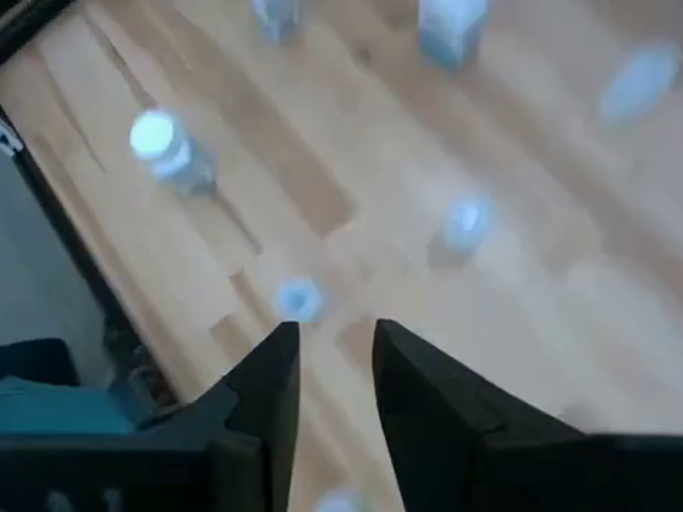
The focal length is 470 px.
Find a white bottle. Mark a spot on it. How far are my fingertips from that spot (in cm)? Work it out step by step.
Where the fingertips would meet: pixel (337, 340), depth ≈ 10.9 cm
White bottle: pixel (164, 145), depth ≈ 37.2 cm
Ahead = object depth - fingertip depth = 37.2 - 10.9 = 26.3 cm
Right of the fingertips ≈ -11.2 cm
Down from the fingertips ≈ -11.0 cm
Distance = sqrt(ahead^2 + right^2 + down^2) = sqrt(26.3^2 + (-11.2)^2 + (-11.0)^2) = 30.6 cm
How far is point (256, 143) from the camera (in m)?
0.44
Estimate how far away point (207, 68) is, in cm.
46.5
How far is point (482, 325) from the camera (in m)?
0.38
